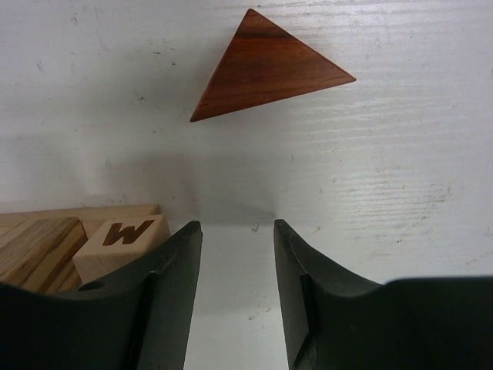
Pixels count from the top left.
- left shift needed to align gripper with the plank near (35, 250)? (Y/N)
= Y.
